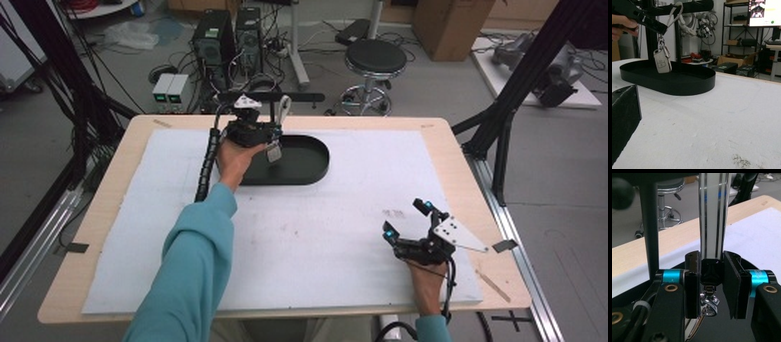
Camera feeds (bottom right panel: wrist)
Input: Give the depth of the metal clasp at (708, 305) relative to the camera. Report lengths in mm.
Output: 98
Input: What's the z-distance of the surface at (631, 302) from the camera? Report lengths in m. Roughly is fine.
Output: 0.20
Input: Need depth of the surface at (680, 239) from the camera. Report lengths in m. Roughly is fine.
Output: 0.33
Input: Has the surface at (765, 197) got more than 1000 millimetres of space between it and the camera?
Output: Nope.
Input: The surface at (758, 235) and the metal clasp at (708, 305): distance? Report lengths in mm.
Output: 306
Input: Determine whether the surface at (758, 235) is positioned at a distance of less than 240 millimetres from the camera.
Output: Nope.
